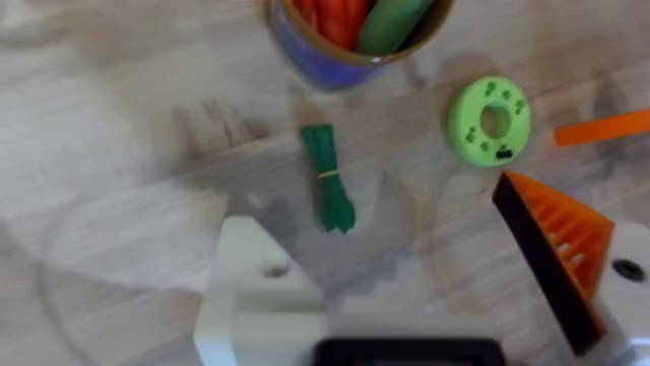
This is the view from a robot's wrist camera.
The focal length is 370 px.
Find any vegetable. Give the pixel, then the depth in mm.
(x=327, y=190), 348 millimetres
